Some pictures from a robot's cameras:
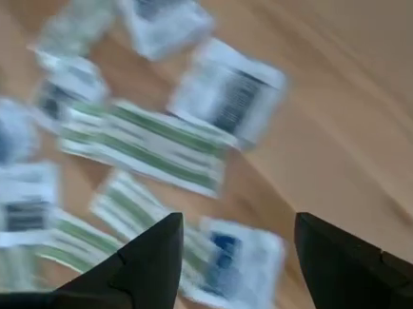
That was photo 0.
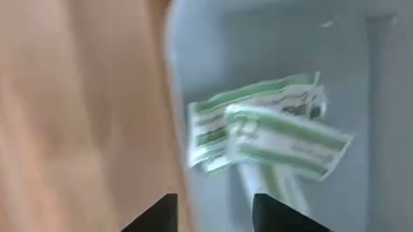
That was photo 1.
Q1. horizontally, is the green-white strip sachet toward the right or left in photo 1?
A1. Right.

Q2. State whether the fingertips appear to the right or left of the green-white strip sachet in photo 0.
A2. Right.

